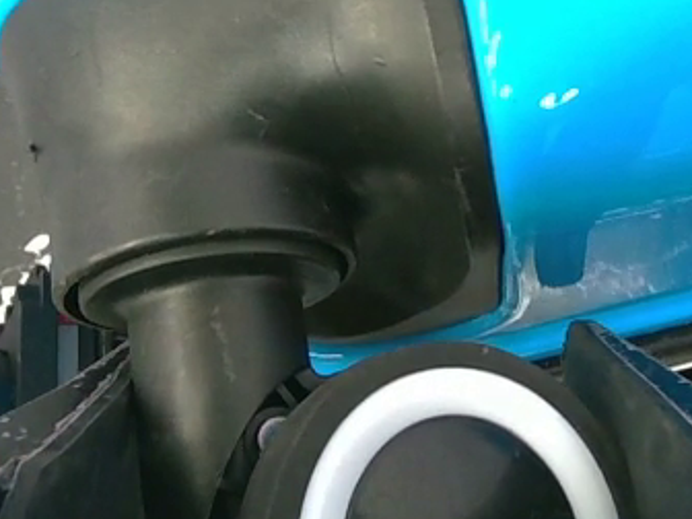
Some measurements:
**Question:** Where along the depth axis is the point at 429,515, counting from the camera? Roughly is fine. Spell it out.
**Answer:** Ten centimetres

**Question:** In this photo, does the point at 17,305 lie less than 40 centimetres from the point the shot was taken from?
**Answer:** Yes

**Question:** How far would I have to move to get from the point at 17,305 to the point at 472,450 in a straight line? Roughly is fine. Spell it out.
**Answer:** Eighteen centimetres

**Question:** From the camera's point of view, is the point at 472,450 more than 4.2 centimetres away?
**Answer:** Yes

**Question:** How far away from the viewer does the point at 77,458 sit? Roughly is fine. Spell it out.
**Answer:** Ten centimetres

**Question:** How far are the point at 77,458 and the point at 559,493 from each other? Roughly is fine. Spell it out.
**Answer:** Six centimetres

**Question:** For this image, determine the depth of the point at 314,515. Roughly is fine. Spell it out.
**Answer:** Ten centimetres

